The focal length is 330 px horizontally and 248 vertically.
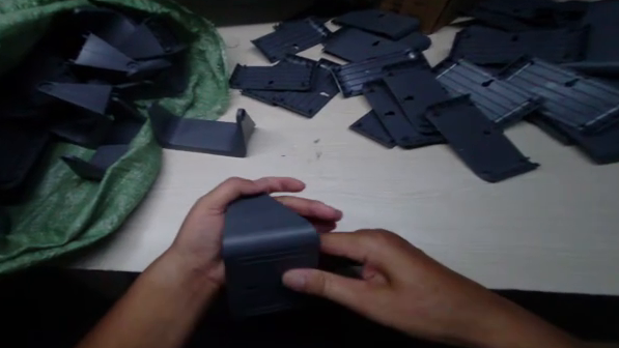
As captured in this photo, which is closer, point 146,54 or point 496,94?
point 146,54

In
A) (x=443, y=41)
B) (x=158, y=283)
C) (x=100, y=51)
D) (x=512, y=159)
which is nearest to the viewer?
(x=158, y=283)

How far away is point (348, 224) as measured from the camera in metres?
0.428

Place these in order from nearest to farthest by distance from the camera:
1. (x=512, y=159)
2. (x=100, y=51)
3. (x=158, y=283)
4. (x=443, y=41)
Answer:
(x=158, y=283) < (x=100, y=51) < (x=512, y=159) < (x=443, y=41)

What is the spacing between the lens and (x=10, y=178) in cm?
35.4

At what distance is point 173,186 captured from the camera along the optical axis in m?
0.439

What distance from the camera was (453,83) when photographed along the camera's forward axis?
1.743ft

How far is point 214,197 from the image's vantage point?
27.0 centimetres

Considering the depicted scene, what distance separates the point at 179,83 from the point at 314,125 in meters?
0.255

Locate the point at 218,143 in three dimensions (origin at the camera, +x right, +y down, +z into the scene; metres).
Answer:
(-0.132, -0.058, 0.470)

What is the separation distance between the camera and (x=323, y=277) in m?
0.275

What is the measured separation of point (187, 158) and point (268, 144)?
123mm

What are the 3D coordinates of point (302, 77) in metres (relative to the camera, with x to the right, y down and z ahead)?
(-0.011, -0.209, 0.540)

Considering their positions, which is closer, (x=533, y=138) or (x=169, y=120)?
(x=169, y=120)

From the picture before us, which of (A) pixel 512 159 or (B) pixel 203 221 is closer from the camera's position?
(B) pixel 203 221

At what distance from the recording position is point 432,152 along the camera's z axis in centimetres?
49.4

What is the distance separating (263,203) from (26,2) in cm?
45.1

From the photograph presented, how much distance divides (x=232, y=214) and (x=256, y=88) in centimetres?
34.8

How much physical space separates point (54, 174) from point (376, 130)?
48.6 cm

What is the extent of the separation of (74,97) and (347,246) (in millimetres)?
382

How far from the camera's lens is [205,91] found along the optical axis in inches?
20.70

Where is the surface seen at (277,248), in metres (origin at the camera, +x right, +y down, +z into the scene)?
(-0.026, 0.075, 0.263)

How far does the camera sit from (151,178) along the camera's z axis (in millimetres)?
411
